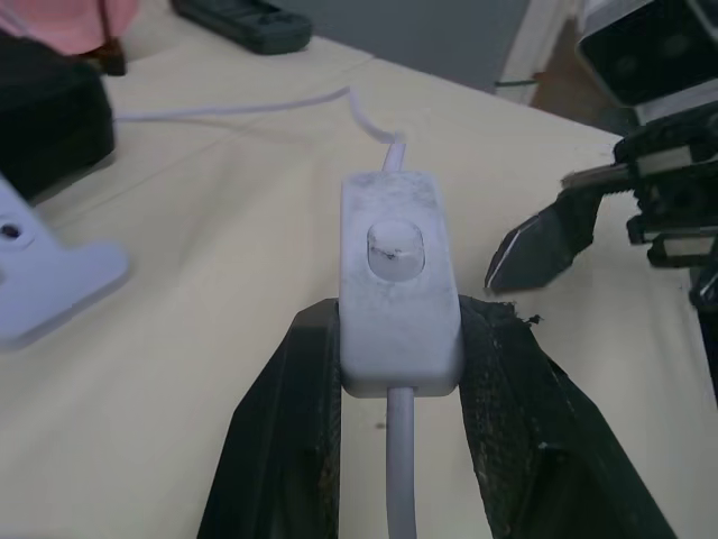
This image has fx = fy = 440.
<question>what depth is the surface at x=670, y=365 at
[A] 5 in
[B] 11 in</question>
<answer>B</answer>
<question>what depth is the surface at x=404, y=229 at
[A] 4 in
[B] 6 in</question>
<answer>A</answer>
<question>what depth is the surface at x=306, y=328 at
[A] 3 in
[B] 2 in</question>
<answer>A</answer>
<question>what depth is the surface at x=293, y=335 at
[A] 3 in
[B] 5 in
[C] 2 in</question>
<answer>A</answer>
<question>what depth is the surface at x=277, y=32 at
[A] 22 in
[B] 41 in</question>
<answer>A</answer>
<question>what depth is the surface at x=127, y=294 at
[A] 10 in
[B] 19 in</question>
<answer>A</answer>
